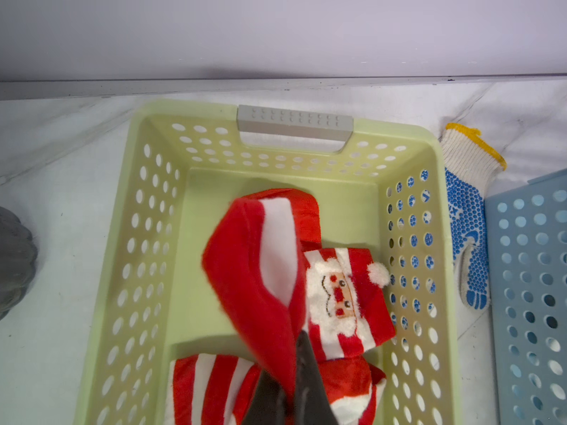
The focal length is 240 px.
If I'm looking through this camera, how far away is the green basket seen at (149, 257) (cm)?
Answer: 17.6cm.
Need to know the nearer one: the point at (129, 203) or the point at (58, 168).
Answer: The point at (129, 203).
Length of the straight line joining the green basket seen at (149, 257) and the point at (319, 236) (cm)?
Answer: 13.8cm.
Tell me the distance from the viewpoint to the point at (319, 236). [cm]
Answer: 22.2cm.
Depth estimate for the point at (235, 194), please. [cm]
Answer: 23.1cm.
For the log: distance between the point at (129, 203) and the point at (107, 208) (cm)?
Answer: 10.0cm.
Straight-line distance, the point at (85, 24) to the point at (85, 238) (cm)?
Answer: 17.2cm.
